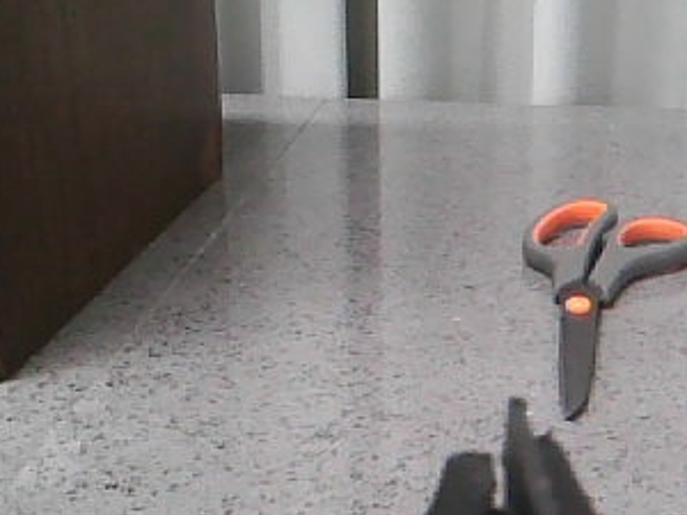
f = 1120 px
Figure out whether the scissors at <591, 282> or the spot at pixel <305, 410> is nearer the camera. The spot at pixel <305, 410>.
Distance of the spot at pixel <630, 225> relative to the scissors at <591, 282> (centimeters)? 7.1 centimeters.
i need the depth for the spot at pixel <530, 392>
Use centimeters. 38.2 centimeters.
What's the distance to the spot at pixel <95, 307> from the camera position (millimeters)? 459 millimeters.
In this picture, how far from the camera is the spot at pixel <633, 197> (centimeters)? 59.1 centimeters.
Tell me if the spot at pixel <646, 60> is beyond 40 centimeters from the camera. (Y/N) Y.
